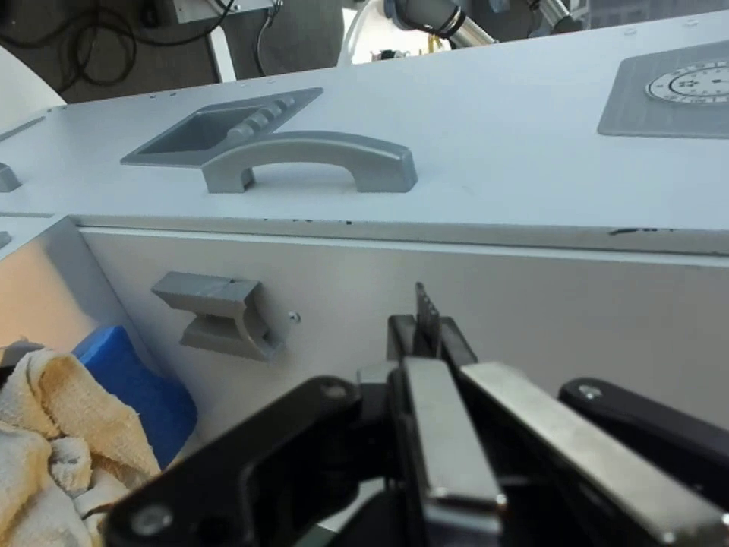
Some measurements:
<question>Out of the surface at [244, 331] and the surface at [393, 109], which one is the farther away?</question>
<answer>The surface at [393, 109].</answer>
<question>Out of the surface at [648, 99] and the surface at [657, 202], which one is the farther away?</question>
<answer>The surface at [648, 99].</answer>
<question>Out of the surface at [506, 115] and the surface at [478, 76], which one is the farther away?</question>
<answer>The surface at [478, 76].</answer>
